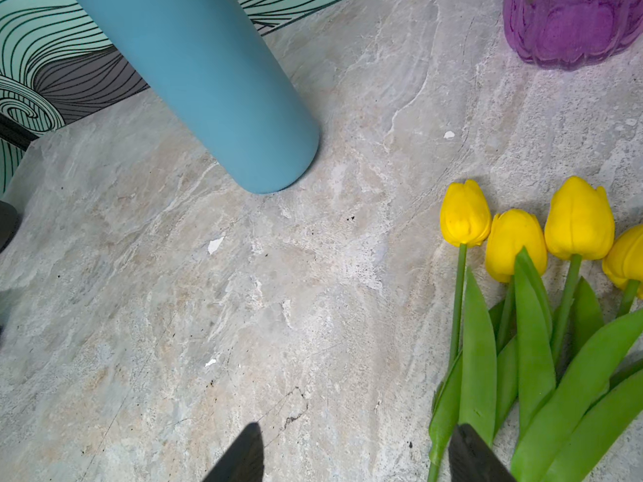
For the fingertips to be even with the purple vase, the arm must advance 21.5 centimetres.
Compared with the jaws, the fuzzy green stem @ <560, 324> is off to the right.
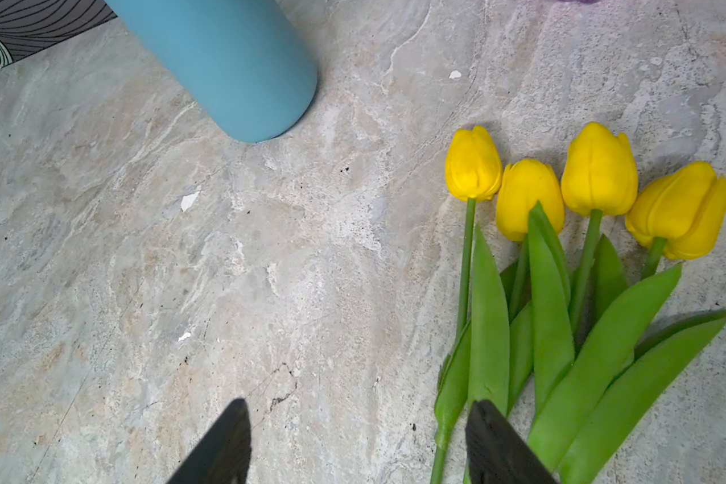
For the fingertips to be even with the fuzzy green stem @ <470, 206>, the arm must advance 14.5 centimetres.
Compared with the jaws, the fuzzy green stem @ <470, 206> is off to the right.
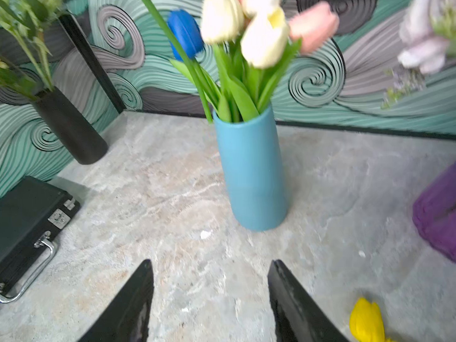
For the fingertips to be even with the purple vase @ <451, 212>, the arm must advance 14.0 centimetres.
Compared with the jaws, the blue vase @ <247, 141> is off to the right.
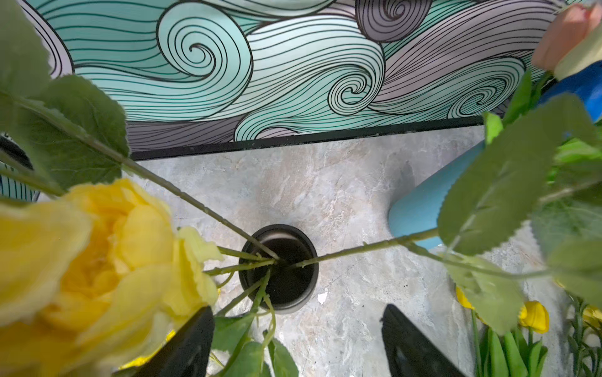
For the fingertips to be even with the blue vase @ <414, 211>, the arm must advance 23.0 centimetres.
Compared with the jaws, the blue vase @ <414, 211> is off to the right.
